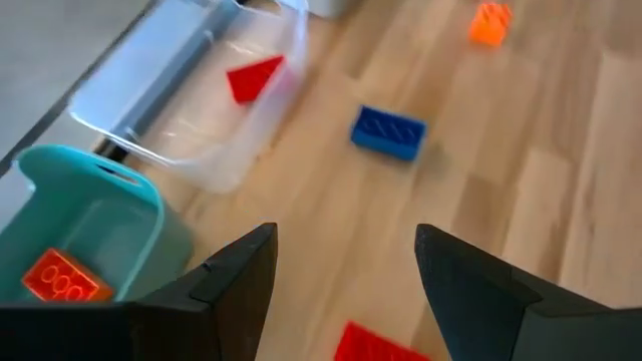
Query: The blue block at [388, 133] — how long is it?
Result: 0.062 meters
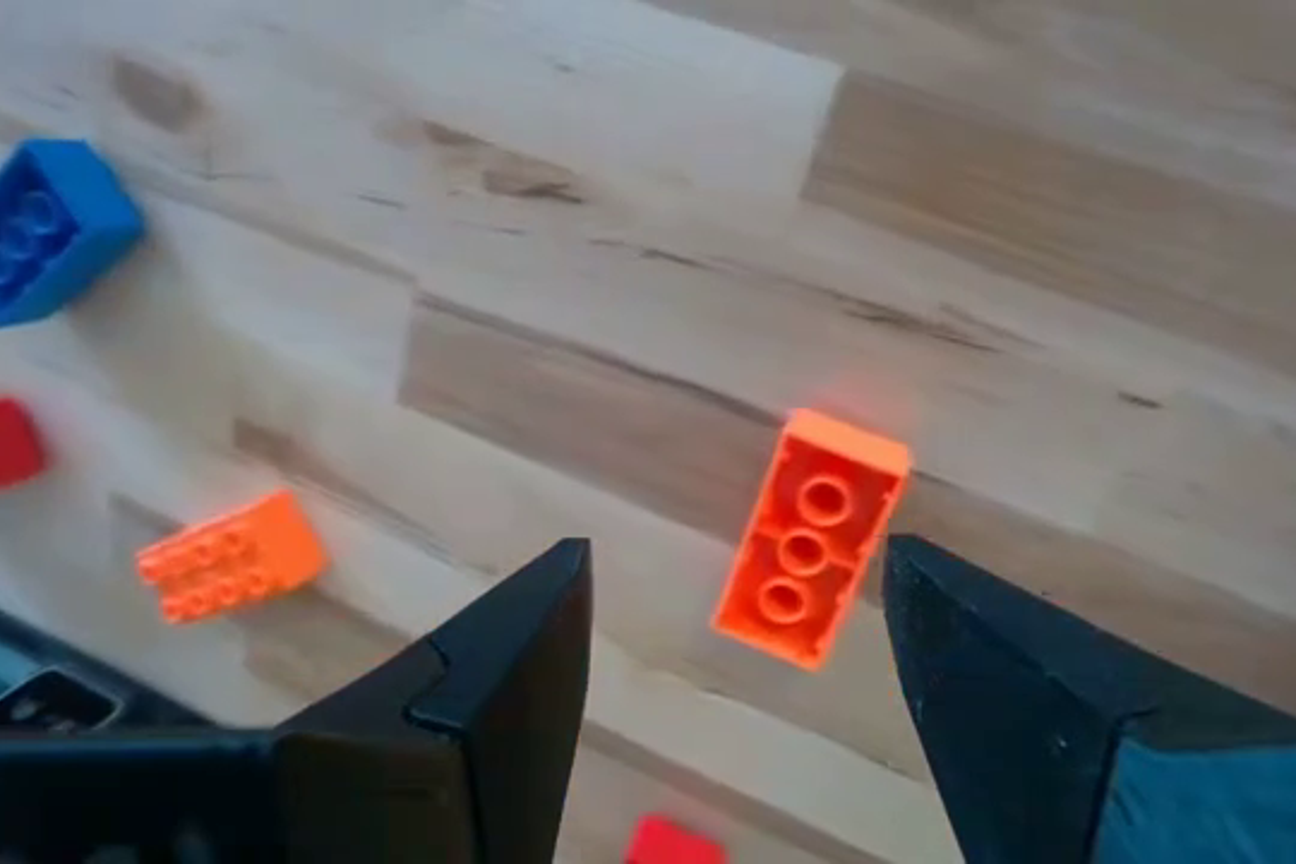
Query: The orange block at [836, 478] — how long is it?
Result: 0.067 meters
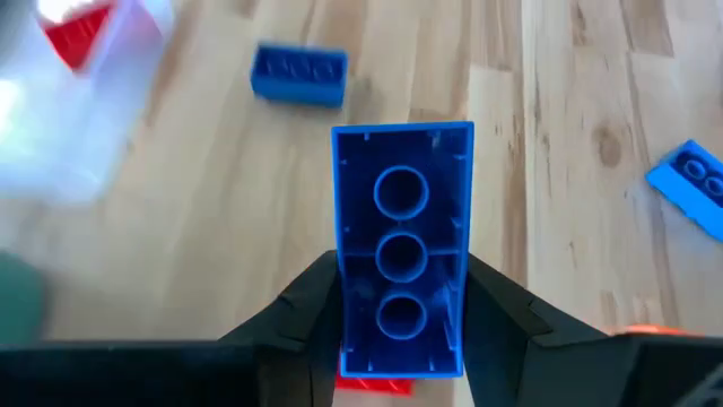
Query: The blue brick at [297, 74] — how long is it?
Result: 0.063 meters
